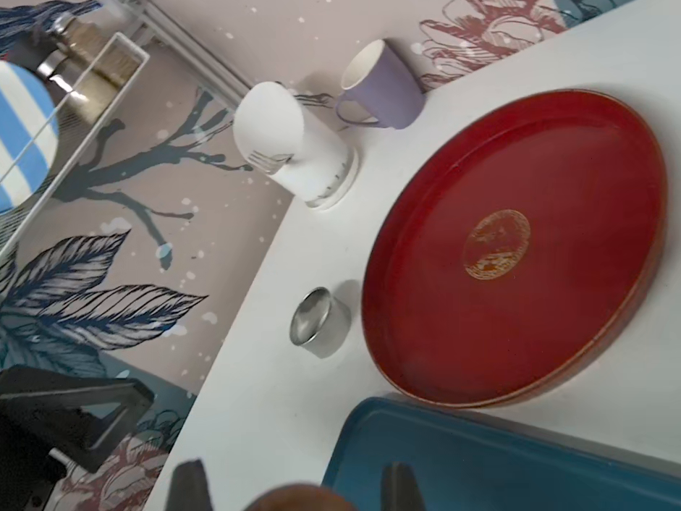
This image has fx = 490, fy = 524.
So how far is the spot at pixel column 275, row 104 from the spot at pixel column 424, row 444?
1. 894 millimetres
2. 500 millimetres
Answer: 2
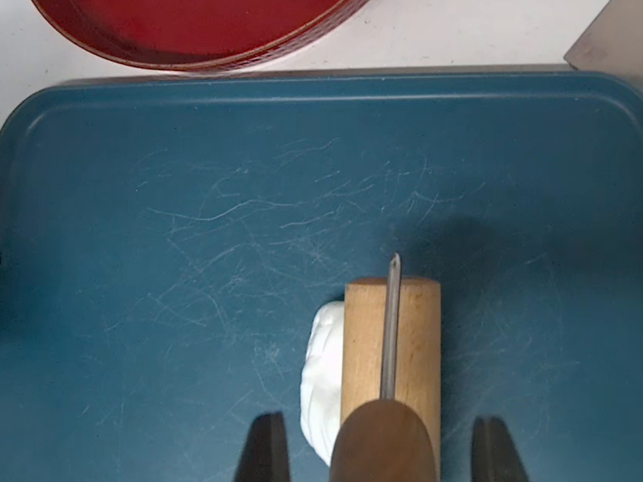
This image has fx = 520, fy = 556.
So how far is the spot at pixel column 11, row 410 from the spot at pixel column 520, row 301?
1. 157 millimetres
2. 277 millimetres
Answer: 2
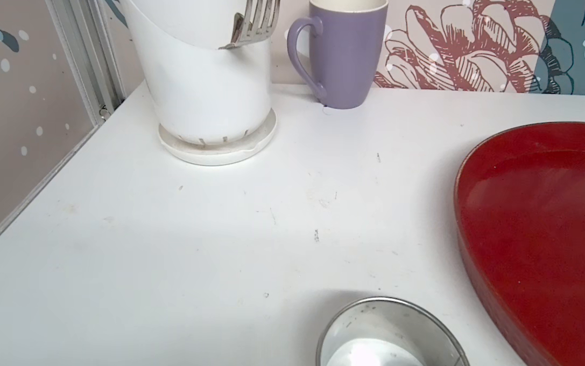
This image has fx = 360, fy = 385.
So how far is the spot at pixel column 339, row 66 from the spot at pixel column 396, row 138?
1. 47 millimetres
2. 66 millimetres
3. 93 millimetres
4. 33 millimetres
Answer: 3
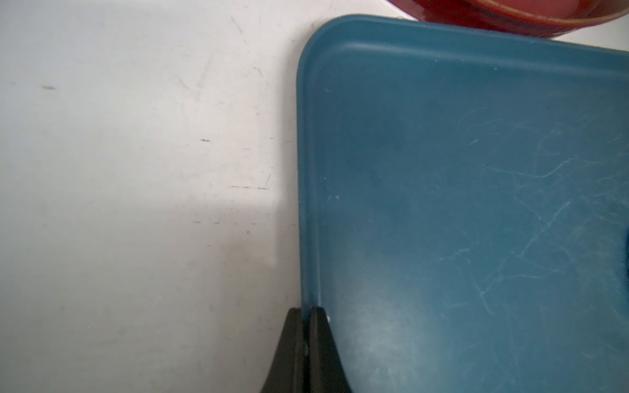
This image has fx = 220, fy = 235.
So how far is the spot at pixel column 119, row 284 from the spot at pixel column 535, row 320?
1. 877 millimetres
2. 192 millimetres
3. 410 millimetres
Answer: 2
